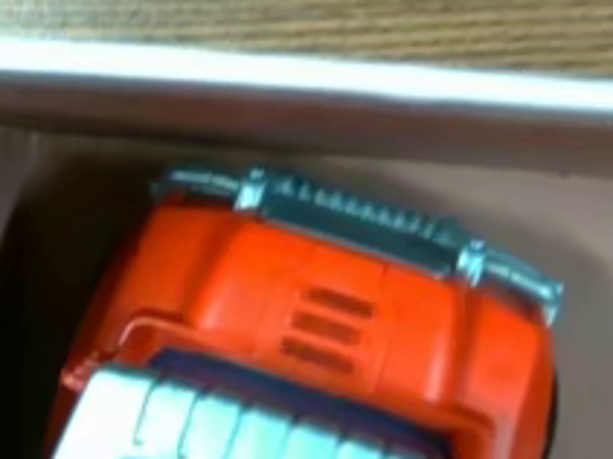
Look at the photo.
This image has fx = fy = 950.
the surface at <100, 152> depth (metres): 0.147
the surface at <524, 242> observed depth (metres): 0.142
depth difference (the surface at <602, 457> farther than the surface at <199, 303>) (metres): 0.042
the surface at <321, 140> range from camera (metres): 0.117
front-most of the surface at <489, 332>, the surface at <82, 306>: surface at <489, 332>
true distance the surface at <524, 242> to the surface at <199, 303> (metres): 0.061
